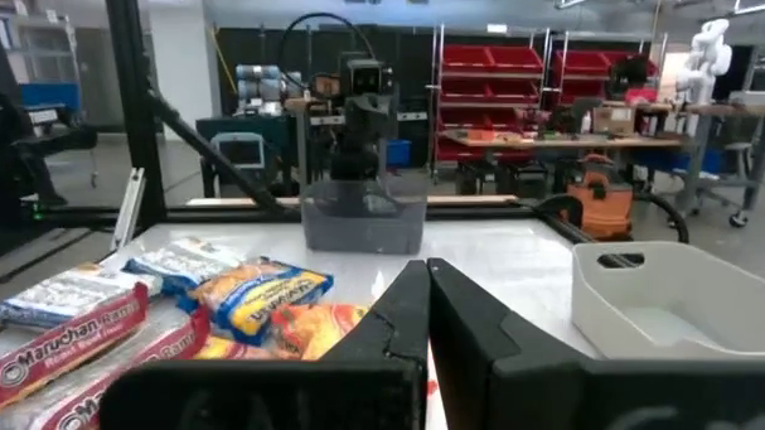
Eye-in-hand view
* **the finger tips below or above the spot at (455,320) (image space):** above
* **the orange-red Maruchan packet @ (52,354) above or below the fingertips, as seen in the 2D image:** below
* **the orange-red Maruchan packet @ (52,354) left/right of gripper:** left
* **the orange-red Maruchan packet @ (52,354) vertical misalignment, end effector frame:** down: 136 millimeters
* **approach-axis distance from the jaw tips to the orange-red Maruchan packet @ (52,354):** 124 millimeters
